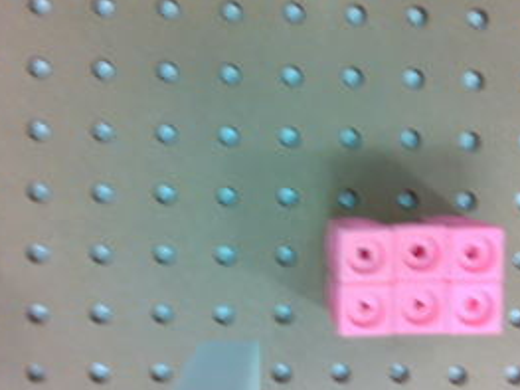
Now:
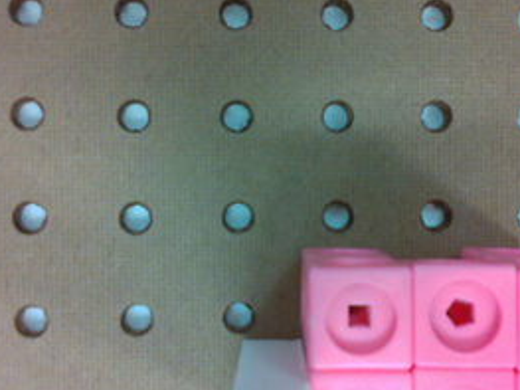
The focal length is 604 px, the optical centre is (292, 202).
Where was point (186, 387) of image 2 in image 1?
[254, 297]
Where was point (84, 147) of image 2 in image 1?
[198, 153]
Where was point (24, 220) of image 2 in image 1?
[162, 195]
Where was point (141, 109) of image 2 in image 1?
[232, 131]
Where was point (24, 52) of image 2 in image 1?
[165, 95]
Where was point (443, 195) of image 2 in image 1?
[413, 187]
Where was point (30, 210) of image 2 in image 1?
[165, 189]
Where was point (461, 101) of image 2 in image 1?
[427, 131]
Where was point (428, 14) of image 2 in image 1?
[408, 77]
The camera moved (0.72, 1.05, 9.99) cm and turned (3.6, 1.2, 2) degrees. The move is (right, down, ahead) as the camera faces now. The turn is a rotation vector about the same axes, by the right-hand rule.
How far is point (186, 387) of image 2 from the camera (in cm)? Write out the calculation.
In image 1: (254, 297)
Lens distortion: small
Without the rotation = (254, 297) rotated by (-3.6, -1.2, -2) degrees = (245, 338)
Shift in x = 245 − 186 = 59 px
Pixels from centre = 245 − 292 = -47 px
Depth = (focal length × move right − pixels from centre × move ahead) / shift = (604 × 0.72 − (-47) × 9.99) / 59 = (434.88 − (-469.53)) / 59 = 904.41 / 59 = 15.3 cm
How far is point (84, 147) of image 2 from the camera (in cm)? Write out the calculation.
In image 1: (198, 153)
Lens distortion: small
Without the rotation = (198, 153) rotated by (-3.6, -1.2, -2) degrees = (184, 194)
Shift in x = 184 − 84 = 100 px
Pixels from centre = 184 − 292 = -108 px
Depth = (focal length × move right − pixels from centre × move ahead) / shift = (604 × 0.72 − (-108) × 9.99) / 100 = (434.88 − (-1078.92)) / 100 = 1513.8 / 100 = 15.1 cm
